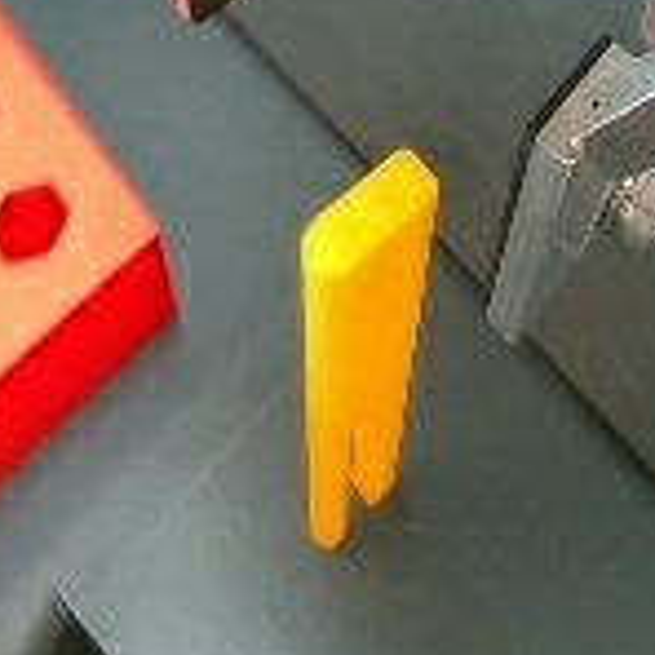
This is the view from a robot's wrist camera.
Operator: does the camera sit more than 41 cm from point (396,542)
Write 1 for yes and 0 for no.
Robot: 0
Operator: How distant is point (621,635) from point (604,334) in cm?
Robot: 9.4
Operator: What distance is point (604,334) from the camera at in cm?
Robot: 31.2
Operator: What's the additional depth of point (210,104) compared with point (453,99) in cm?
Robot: 5.9
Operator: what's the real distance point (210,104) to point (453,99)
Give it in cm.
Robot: 14.6
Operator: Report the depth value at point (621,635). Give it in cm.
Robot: 28.6
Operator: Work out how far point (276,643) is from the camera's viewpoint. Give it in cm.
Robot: 28.4
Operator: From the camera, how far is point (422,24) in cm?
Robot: 34.9
